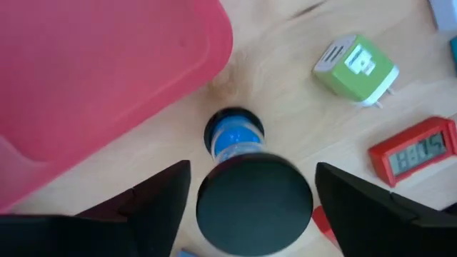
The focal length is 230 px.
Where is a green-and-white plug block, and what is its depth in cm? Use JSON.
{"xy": [357, 68], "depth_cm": 14.4}
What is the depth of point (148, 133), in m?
0.178
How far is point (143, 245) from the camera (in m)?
0.064
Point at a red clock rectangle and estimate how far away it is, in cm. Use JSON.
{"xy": [418, 149], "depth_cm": 18.9}
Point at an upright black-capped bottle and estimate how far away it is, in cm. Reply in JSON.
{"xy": [245, 181], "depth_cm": 8.4}
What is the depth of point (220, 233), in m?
0.089
